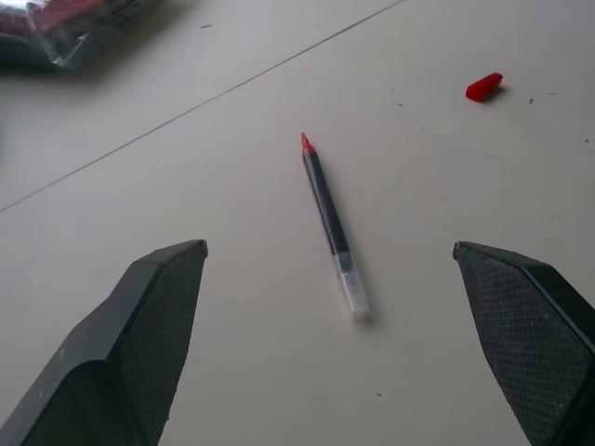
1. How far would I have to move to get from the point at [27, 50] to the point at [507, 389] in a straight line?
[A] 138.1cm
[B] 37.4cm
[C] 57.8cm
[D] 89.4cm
[B]
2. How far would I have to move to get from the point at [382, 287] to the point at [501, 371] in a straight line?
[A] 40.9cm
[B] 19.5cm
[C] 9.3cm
[C]
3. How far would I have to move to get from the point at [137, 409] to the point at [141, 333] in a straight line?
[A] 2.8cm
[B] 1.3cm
[B]
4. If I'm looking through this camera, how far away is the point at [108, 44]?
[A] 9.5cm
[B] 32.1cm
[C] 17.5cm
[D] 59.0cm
[B]
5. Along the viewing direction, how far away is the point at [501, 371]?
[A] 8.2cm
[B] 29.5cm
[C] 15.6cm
[A]
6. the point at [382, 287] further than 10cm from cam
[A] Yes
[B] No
[A]
